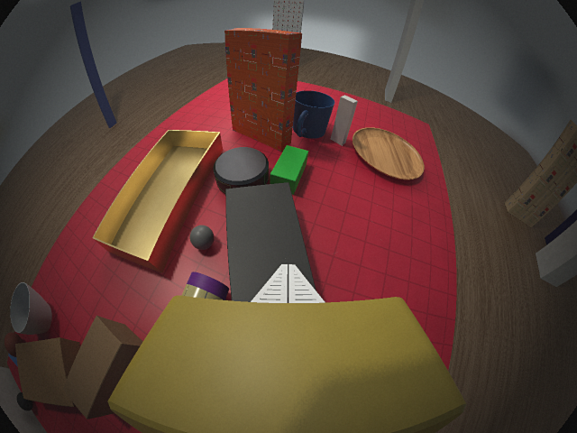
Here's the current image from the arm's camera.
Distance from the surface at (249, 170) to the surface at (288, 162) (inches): 2.4 inches
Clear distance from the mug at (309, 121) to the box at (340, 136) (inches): 0.5 inches
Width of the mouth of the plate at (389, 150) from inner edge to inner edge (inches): 6.3 inches
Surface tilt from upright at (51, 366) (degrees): 90 deg
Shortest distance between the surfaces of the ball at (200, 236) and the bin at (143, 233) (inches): 1.1 inches
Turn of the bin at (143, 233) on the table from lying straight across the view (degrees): 80 deg
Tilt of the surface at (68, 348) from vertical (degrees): 0 deg
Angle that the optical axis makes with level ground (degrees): 56 deg
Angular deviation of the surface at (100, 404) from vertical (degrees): 0 deg
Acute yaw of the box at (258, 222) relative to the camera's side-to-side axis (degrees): 79 deg
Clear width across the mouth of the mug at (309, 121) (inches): 3.1 inches
